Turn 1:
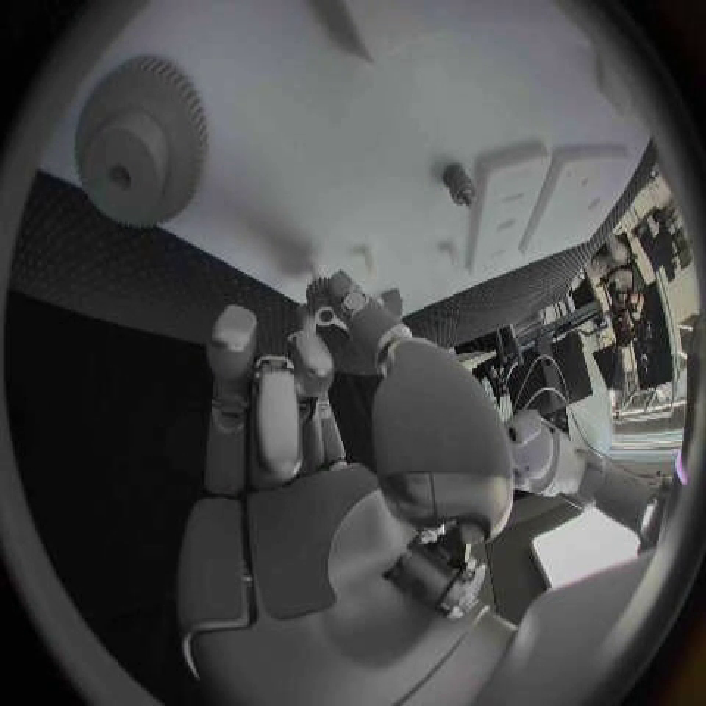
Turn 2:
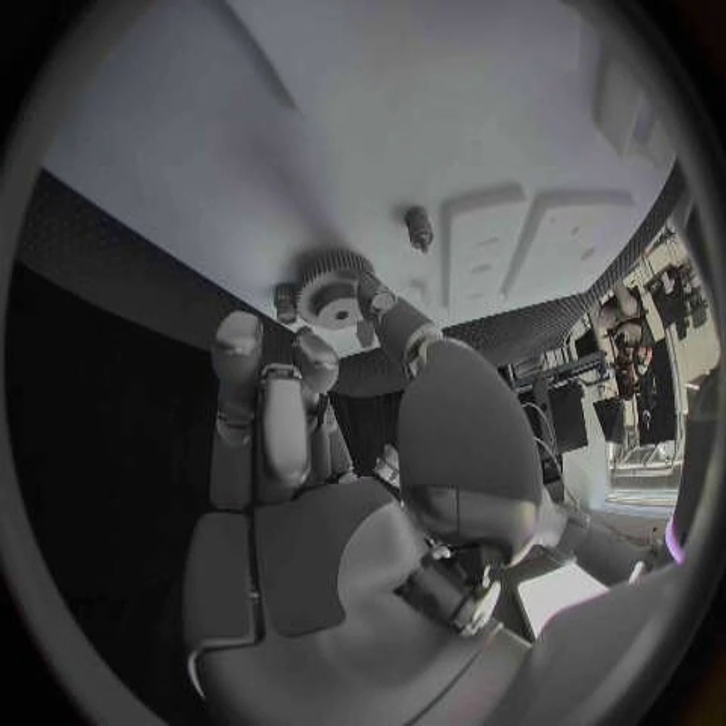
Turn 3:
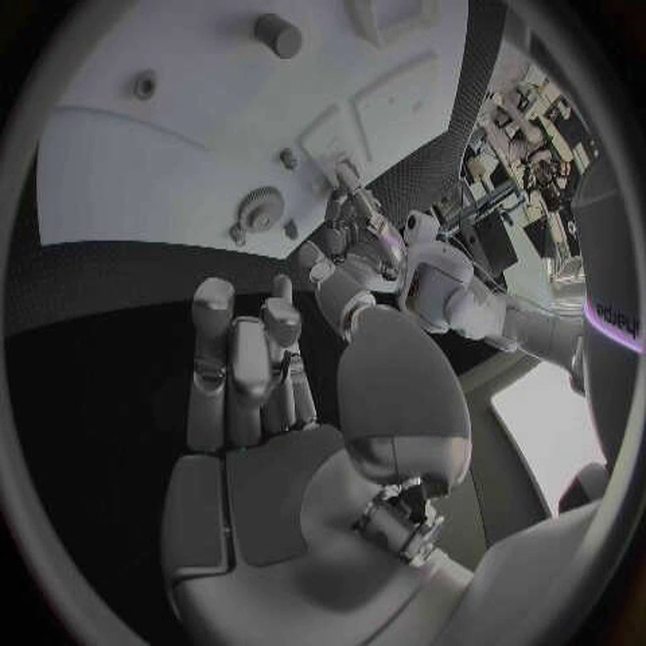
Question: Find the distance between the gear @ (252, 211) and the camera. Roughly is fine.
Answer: 191 mm

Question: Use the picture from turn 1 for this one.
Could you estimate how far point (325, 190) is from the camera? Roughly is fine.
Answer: 89 mm

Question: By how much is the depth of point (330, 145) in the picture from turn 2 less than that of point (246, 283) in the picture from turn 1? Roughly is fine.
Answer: 72 mm

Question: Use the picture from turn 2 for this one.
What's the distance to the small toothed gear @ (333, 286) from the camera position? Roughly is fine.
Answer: 131 mm

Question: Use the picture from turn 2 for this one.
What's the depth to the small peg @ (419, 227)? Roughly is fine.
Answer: 97 mm

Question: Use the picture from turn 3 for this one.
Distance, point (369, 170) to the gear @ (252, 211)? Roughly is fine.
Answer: 192 mm

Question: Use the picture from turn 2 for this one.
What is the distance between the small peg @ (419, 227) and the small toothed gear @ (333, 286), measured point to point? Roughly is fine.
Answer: 62 mm

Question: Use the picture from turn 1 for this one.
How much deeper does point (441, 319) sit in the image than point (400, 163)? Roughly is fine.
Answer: 244 mm

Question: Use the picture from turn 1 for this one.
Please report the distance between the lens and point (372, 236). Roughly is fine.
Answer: 126 mm

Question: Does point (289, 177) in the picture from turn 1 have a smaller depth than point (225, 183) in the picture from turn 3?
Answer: Yes

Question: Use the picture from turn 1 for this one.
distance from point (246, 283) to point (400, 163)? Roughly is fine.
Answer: 125 mm

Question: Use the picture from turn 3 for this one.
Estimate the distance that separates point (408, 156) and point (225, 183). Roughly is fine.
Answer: 301 mm

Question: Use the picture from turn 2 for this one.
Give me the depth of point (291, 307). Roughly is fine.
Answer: 141 mm

